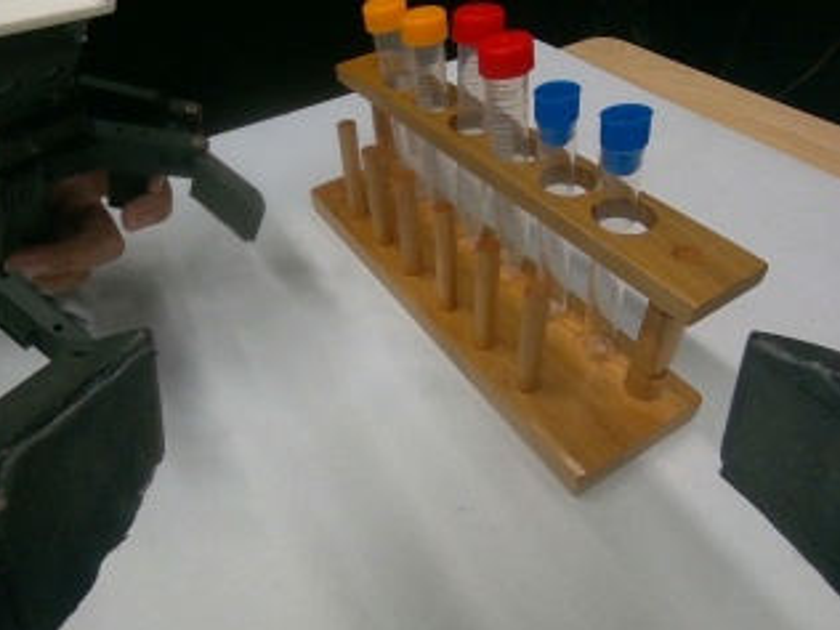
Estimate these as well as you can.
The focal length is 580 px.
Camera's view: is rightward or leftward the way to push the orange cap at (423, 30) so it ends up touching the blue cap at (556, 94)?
Rightward

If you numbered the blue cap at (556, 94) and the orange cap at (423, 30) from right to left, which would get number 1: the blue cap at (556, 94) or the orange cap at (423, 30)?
The blue cap

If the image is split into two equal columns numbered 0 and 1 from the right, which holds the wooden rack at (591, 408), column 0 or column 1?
Column 0

